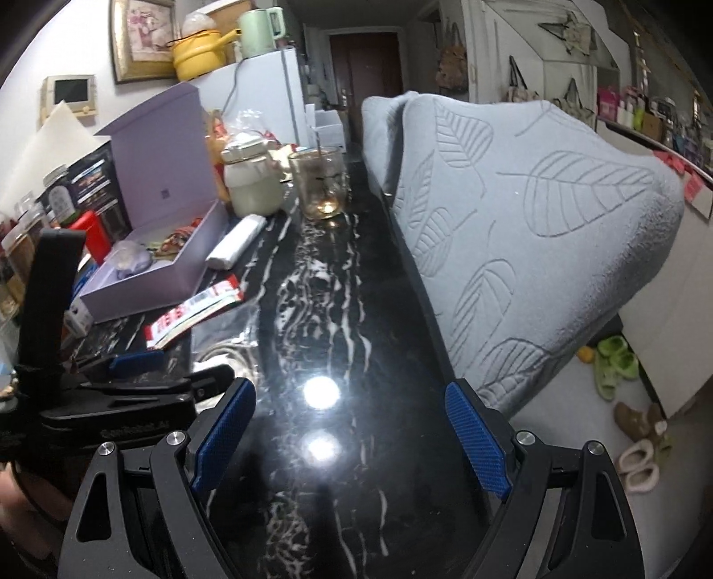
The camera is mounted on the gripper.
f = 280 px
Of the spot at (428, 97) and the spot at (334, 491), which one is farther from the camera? The spot at (428, 97)
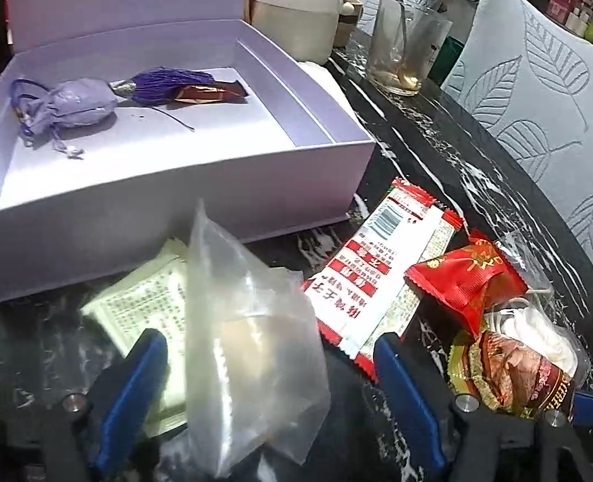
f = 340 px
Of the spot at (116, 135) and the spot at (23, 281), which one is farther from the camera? The spot at (116, 135)
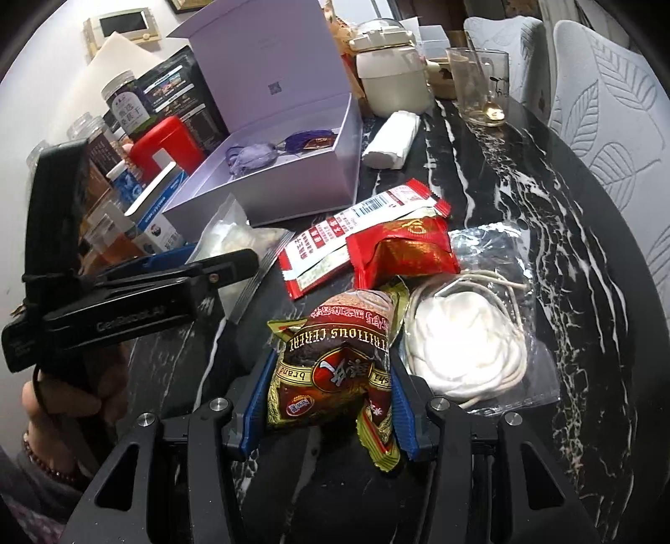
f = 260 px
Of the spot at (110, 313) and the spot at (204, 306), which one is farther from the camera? The spot at (204, 306)
